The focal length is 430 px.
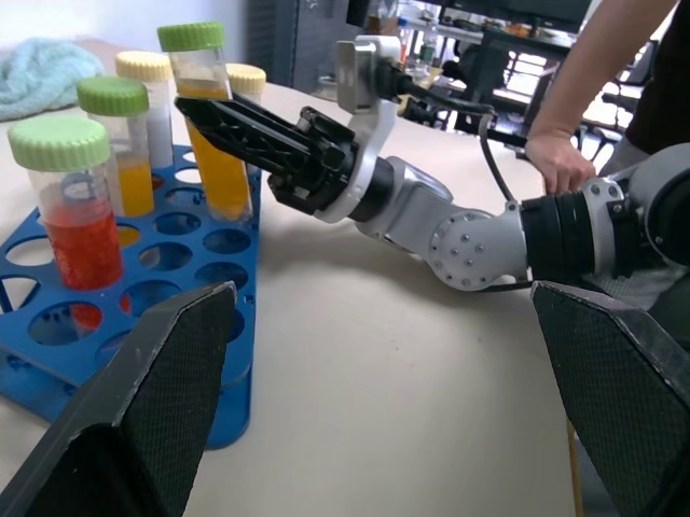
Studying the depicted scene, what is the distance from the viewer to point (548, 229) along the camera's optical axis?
272 mm

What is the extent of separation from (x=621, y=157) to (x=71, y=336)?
3.000 feet

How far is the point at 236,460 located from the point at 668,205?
0.268 meters

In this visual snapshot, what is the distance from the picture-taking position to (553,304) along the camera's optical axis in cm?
9.2

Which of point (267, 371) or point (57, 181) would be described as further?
point (267, 371)

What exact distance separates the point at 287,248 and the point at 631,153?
0.755m

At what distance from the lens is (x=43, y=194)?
17.6cm

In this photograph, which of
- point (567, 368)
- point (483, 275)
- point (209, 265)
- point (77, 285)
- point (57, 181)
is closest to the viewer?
point (567, 368)

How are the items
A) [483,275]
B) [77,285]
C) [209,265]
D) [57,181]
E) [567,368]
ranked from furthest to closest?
1. [483,275]
2. [209,265]
3. [77,285]
4. [57,181]
5. [567,368]

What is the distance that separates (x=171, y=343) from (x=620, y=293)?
0.989 feet

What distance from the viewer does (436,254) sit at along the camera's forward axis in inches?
11.82

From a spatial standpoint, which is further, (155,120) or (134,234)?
(155,120)

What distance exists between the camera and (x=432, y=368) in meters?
0.254

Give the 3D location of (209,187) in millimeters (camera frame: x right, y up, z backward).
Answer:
(-82, 45, -264)

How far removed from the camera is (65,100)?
0.469 meters

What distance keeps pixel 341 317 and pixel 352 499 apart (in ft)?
0.378

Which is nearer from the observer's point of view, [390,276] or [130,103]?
[130,103]

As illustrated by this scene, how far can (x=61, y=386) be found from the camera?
0.200m

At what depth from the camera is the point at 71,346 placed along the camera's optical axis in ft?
0.583

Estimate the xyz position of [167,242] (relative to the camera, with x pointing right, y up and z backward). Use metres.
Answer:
(-0.101, 0.010, -0.247)

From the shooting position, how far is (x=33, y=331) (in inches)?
7.32

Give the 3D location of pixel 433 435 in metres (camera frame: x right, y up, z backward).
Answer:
(0.047, -0.090, -0.217)

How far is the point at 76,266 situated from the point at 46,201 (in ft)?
0.110
